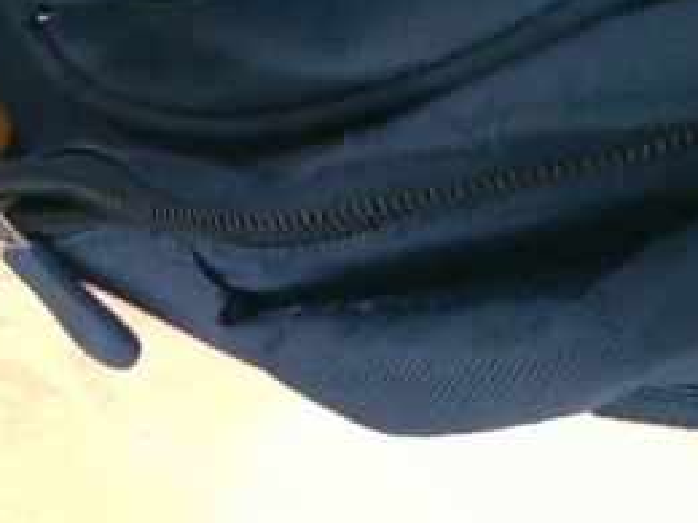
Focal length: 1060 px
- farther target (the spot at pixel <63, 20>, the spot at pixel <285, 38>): the spot at pixel <63, 20>
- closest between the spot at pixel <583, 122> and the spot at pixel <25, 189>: the spot at pixel <583, 122>
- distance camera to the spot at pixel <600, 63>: 0.136 m
